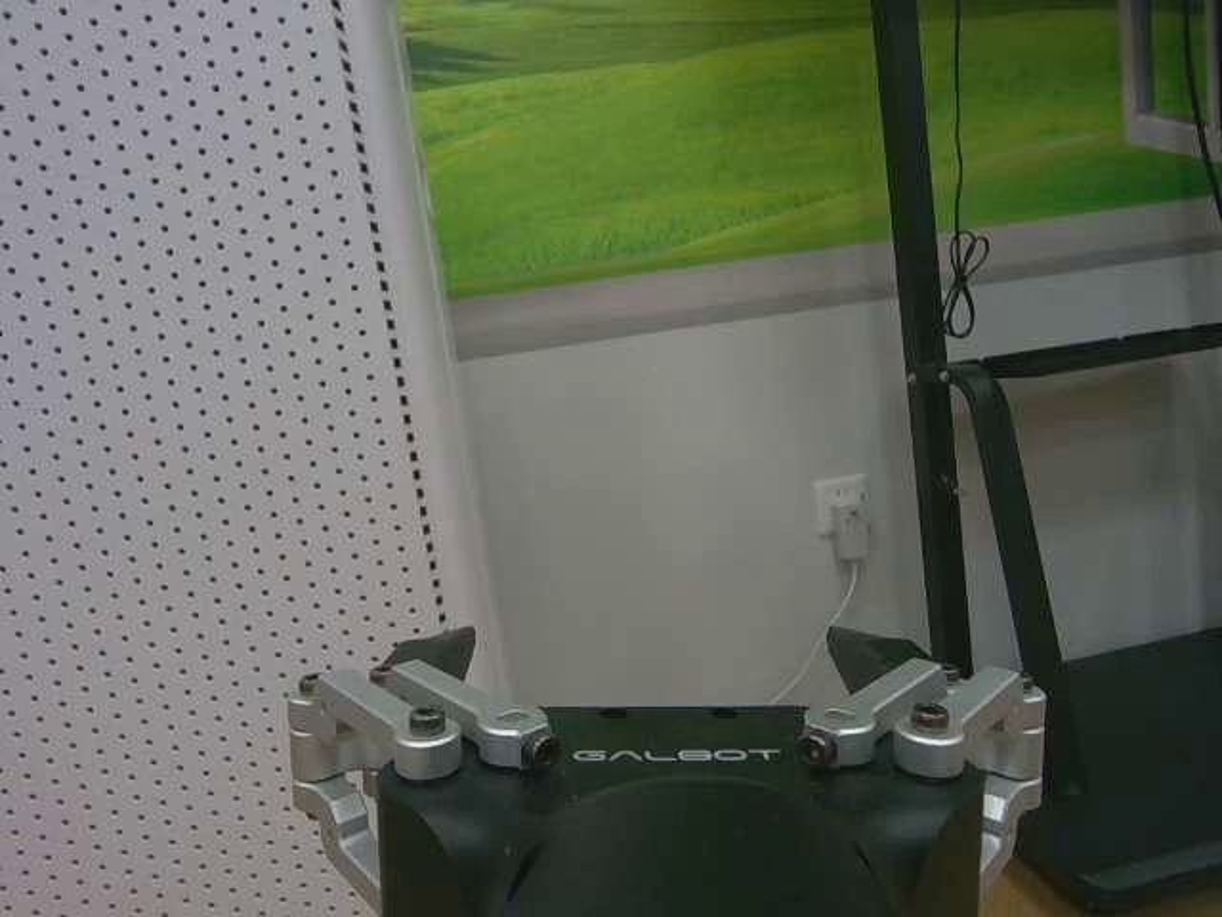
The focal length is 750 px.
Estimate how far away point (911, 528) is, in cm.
117.2
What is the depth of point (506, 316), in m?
1.06
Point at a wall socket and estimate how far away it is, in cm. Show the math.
Location: (837, 491)
Edge pixels: (817, 507), (868, 503)
Size in the image = sqrt((868 - 817)^2 + (507 - 503)^2) = 51 px
Real size ≈ 7.9 cm
Depth = focal length * real size / size in the image = 750 * 7.9 / 51 = 116.2 cm
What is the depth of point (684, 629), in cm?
114.8
